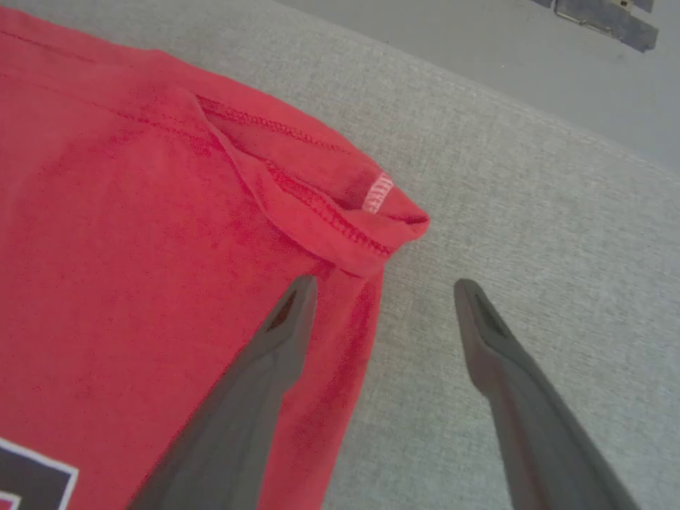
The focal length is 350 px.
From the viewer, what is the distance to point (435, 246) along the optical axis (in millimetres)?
151

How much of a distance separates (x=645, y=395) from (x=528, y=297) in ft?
0.231

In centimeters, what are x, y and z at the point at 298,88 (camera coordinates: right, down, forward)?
(-1.8, -7.6, 16.2)

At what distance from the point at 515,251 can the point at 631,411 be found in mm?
88

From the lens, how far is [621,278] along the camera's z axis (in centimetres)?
15.0

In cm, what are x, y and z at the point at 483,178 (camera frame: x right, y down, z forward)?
(6.6, -3.5, 15.6)

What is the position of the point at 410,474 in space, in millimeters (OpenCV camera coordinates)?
(29, 90, 140)

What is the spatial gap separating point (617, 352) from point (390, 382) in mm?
103

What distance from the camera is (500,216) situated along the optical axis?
6.02 inches

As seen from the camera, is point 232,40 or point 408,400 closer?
point 408,400

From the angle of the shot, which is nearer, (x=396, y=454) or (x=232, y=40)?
(x=396, y=454)

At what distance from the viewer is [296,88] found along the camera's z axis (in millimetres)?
162

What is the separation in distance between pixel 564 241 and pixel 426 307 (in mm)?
72

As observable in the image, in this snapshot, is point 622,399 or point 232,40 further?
point 232,40

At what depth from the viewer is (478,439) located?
141 mm

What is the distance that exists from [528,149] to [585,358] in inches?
3.89

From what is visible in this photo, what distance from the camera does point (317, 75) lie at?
16.3cm

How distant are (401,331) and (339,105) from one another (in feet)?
0.343

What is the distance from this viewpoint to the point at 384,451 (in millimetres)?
142

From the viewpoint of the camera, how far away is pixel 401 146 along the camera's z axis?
15.6 cm

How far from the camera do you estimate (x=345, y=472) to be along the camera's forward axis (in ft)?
0.472
